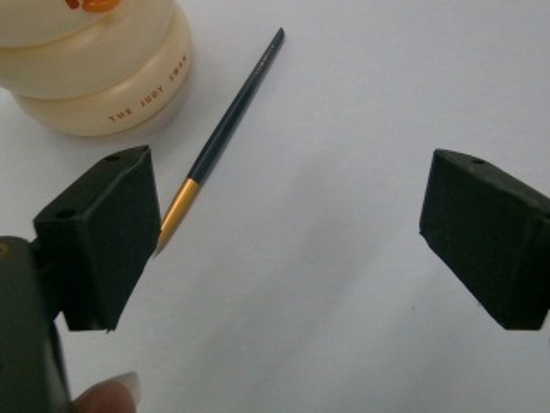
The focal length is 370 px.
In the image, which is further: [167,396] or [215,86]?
[215,86]

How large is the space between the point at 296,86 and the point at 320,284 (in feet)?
0.362

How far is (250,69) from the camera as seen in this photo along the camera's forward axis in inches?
8.53

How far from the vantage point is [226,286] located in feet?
0.564

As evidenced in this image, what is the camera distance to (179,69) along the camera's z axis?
0.196 metres

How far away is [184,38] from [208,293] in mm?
134

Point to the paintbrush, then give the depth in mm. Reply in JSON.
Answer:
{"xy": [222, 136], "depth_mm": 197}

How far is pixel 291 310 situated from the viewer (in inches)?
6.52

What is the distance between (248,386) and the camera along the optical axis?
6.12 inches

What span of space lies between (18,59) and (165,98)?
0.068 meters

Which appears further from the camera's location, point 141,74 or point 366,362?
point 141,74

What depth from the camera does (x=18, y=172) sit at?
20.4 cm

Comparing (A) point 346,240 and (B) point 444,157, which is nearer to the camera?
(B) point 444,157

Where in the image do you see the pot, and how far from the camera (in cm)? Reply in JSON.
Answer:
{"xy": [76, 78], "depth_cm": 15.9}

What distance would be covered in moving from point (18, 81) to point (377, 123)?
0.551 ft

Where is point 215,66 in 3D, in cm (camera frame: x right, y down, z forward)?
(-3.5, -8.3, 21.9)

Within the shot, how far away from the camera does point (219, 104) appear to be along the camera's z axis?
8.25 inches

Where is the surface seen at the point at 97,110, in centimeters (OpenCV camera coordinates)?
(-8.7, -4.7, 18.0)

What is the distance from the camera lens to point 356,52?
215 mm
